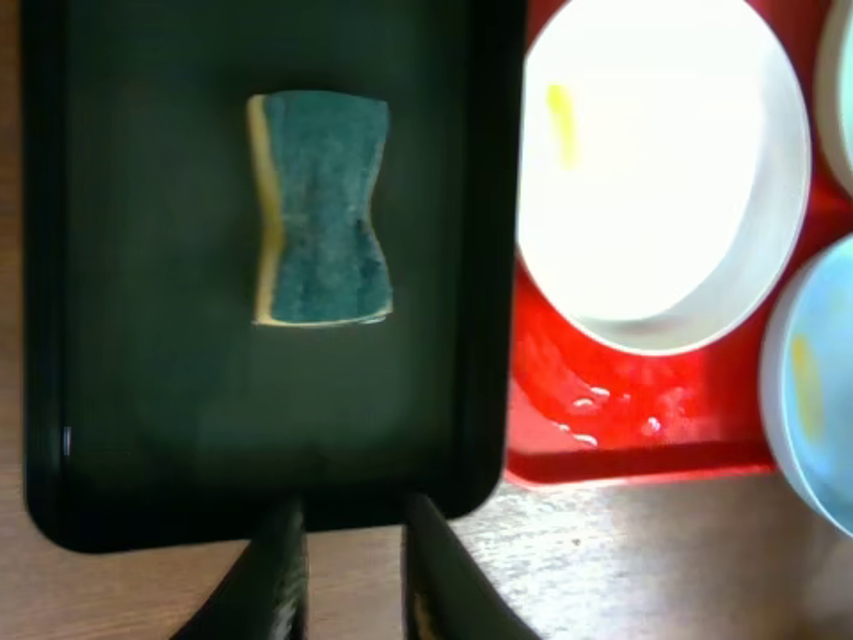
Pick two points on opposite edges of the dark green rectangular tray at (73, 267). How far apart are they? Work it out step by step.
Actual size ~ 18.8 cm
Edge pixels: (25, 276), (510, 276)
Size in pixels = 510 - 25 = 485 px
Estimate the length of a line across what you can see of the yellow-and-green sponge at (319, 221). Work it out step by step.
Actual size ~ 9.1 cm
Edge pixels: (317, 90), (322, 325)
Size in pixels = sqrt((322 - 317)**2 + (325 - 90)**2) = 235 px
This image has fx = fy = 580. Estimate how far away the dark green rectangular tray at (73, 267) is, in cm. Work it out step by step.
Distance = focal length * actual size / size in pixels = 580 * 18.8 / 485 = 22.5 cm
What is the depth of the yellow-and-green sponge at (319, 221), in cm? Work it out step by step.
Distance = focal length * actual size / size in pixels = 580 * 9.1 / 235 = 22.5 cm
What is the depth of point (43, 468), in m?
0.21
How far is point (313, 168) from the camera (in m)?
0.22
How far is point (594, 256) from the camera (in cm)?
30.0
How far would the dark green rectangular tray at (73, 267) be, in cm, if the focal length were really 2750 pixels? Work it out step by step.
Distance = focal length * actual size / size in pixels = 2750 * 18.8 / 485 = 106.6 cm
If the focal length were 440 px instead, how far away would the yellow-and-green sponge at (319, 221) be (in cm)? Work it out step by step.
Distance = focal length * actual size / size in pixels = 440 * 9.1 / 235 = 17.0 cm
